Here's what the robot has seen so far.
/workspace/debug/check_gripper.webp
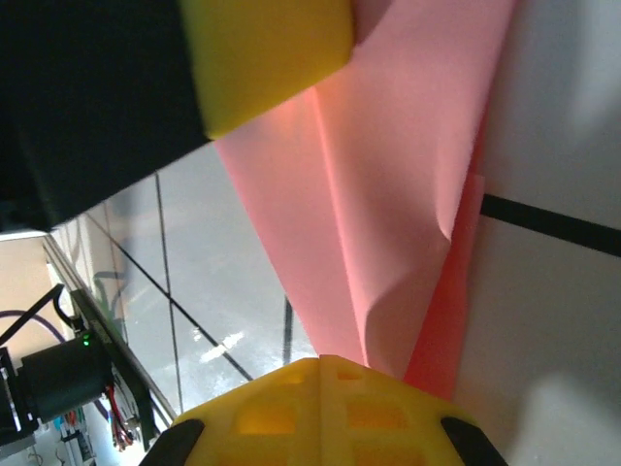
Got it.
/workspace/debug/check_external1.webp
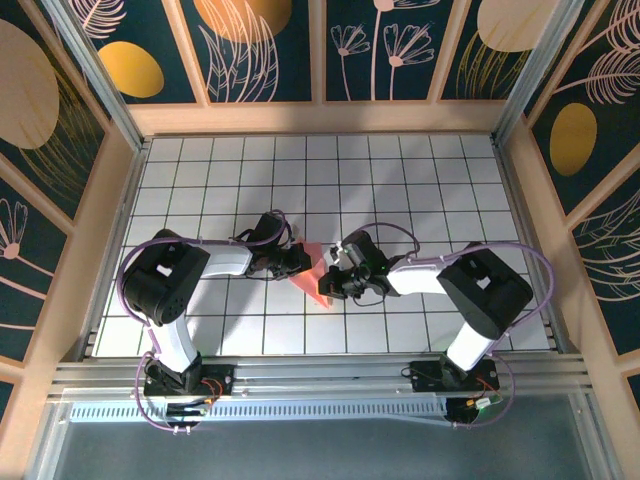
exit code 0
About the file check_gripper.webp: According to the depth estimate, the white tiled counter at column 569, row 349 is 7 centimeters from the camera.
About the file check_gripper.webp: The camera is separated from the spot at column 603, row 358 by 6 centimeters.
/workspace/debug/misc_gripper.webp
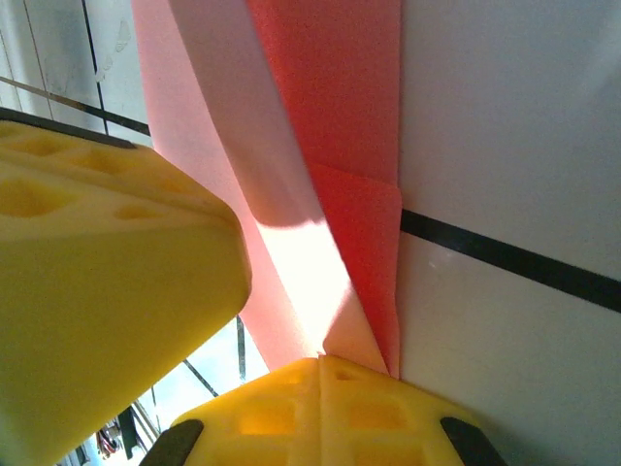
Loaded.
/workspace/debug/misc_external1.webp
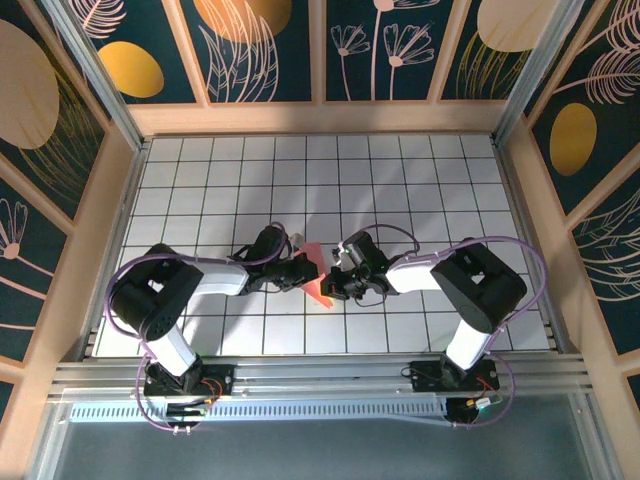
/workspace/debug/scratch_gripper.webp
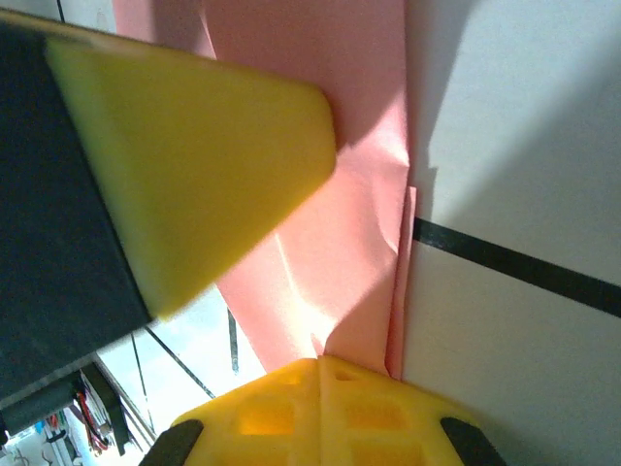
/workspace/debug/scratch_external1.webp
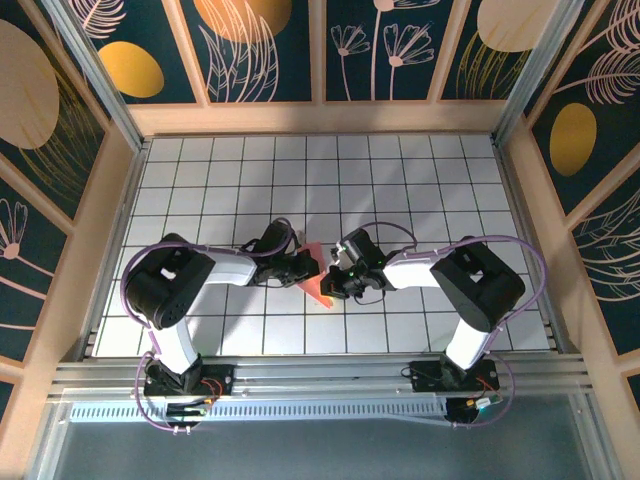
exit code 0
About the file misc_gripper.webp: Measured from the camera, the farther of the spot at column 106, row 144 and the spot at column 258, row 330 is the spot at column 258, row 330.
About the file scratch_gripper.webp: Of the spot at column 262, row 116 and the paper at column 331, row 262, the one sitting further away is the paper at column 331, row 262.
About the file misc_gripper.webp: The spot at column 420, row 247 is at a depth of 7 centimeters.
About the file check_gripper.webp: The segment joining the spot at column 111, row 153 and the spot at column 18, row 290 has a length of 68 centimeters.
